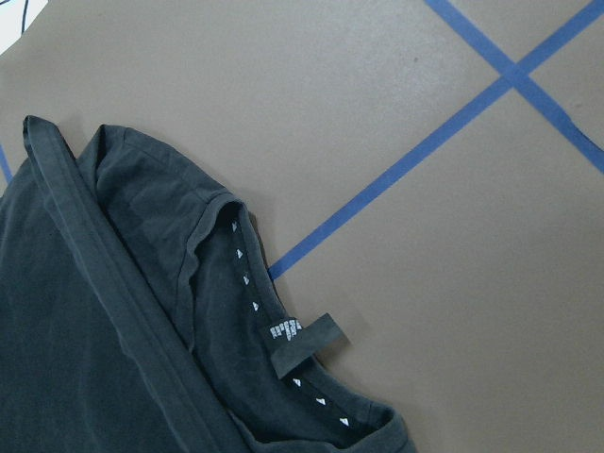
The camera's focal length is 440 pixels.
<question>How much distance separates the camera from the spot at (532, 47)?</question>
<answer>about 0.26 m</answer>
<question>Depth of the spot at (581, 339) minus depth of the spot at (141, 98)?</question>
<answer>about -0.16 m</answer>
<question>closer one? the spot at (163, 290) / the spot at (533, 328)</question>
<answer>the spot at (533, 328)</answer>
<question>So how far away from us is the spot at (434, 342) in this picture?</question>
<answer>about 0.26 m</answer>
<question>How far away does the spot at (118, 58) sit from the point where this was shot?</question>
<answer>about 0.41 m</answer>
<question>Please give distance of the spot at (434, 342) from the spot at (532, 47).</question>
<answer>about 0.18 m</answer>
